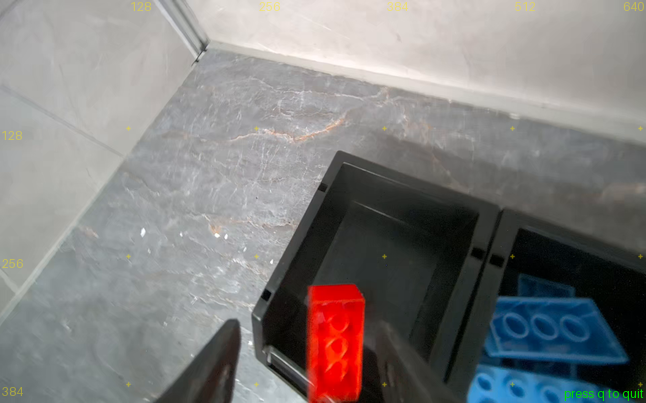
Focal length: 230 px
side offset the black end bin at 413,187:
78 mm right
